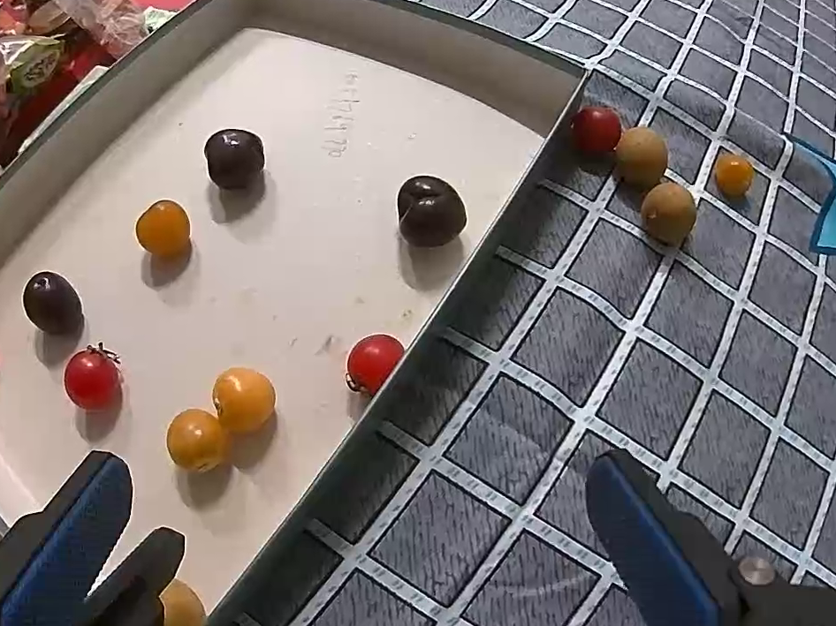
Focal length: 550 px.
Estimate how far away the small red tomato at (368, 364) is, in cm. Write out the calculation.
Actual size ≈ 2.2 cm
Edges: (352, 389), (388, 335)
Apparent size = √((388 − 352)² + (389 − 335)²) = 65 px
Depth = focal length × actual size ÷ apparent size = 550 × 2.2 ÷ 65 = 18.6 cm
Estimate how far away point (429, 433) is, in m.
0.188
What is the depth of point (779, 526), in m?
0.152
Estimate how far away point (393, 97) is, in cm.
25.7
